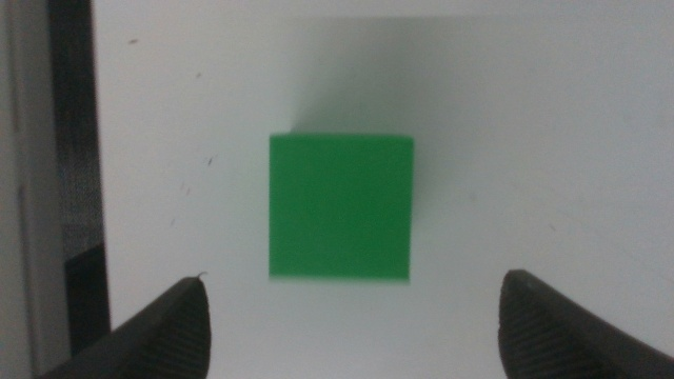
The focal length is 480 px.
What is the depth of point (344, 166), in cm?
15.8
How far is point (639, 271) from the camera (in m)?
0.214
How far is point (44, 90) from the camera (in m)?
0.229
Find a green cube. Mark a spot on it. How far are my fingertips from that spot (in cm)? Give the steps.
Where the fingertips would meet: pixel (357, 306), depth ~ 11.9 cm
Green cube: pixel (340, 174), depth ~ 15.8 cm
Forward = object depth - fingertip depth = 15.8 - 11.9 = 3.9 cm
Right of the fingertips ~ -0.4 cm
Down from the fingertips ~ -3.4 cm
Total distance = sqrt(forward**2 + right**2 + down**2) = sqrt(3.9**2 + (-0.4)**2 + (-3.4)**2) = 5.2 cm
